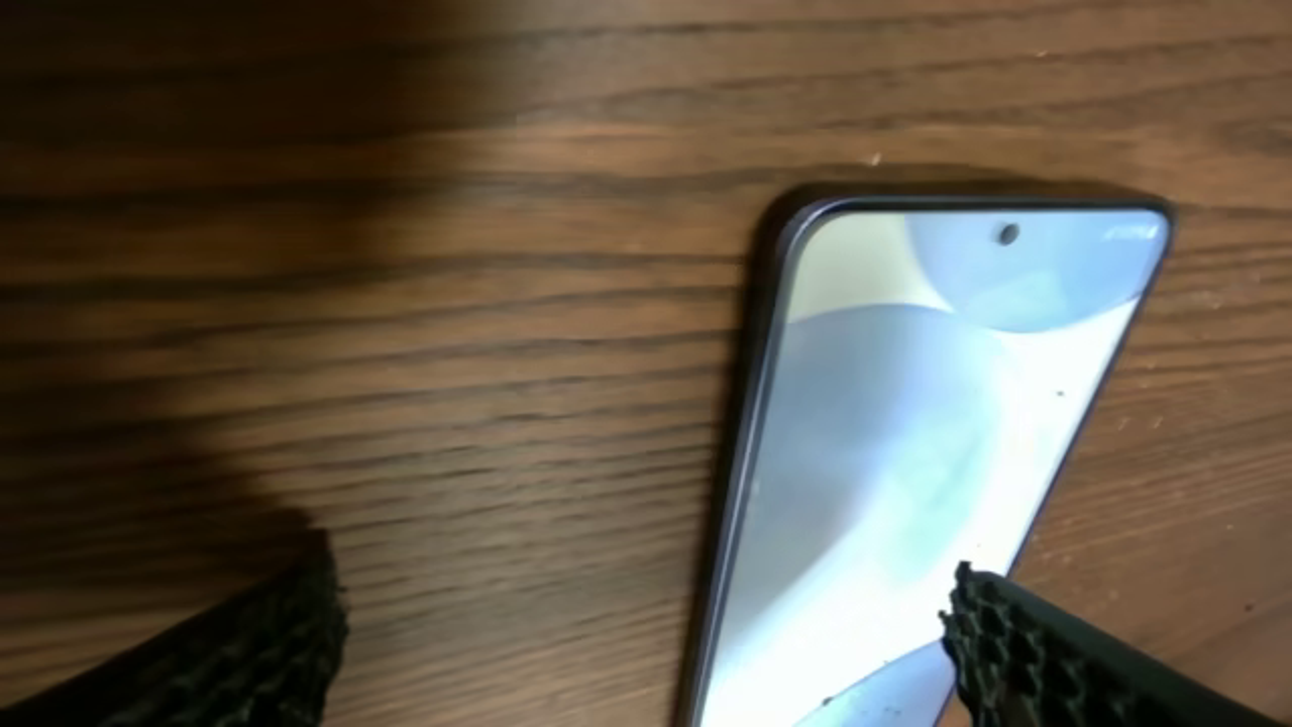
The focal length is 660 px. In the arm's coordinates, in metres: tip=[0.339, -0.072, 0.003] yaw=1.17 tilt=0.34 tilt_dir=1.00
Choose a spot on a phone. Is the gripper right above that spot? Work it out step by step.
Phone: pixel (943, 303)
Spot straight below the gripper: (607, 517)
Offset right in the image ≈ 0.052 m
Offset up in the image ≈ 0.035 m
Image right, in the arm's axes = (cos(yaw), sin(yaw)) = (cos(1.17), sin(1.17)) = (0.390, 0.921)
Image up, in the arm's axes = (-sin(yaw), cos(yaw)) = (-0.921, 0.390)
Move = offset right × image right + offset up × image up = 0.052 × (0.390, 0.921) + 0.035 × (-0.921, 0.390) = (-0.012, 0.062) m
Target = tip + move = (0.339, -0.072) + (-0.012, 0.062) = (0.327, -0.010) m
Distance to move = √((-0.012)² + 0.062²) = 0.063 m
Lined up (within 0.02 m)? 0.063 ≥ 0.02, so no
